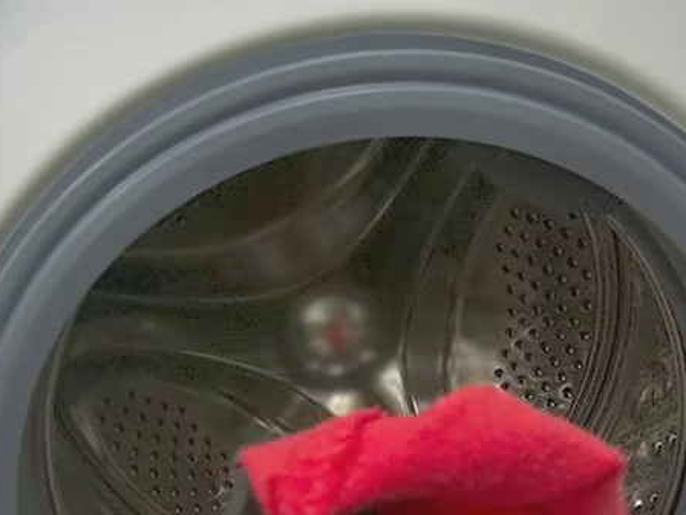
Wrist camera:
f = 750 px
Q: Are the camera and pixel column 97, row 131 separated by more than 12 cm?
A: Yep.
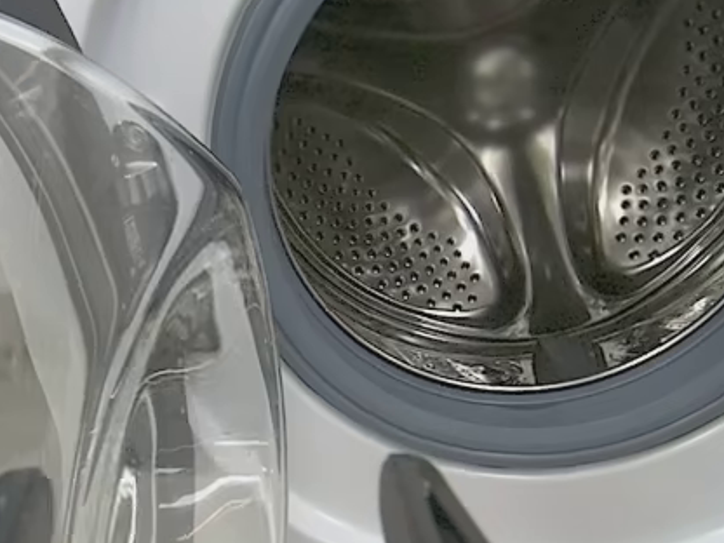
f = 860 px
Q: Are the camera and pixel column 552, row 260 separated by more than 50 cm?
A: Yep.
